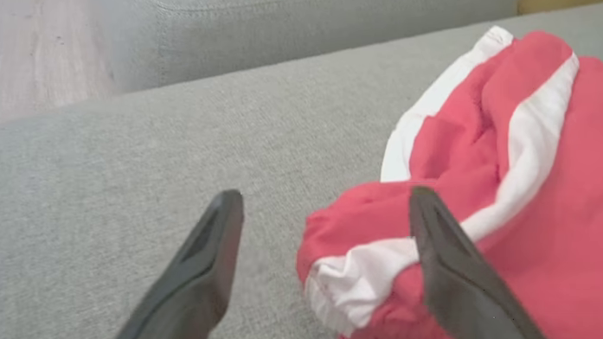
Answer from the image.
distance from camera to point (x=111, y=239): 0.189 m
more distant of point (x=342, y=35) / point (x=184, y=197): point (x=342, y=35)
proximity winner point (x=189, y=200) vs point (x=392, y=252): point (x=392, y=252)
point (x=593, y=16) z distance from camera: 0.398 m
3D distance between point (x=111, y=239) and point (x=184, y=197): 0.037 m
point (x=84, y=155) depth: 0.233 m
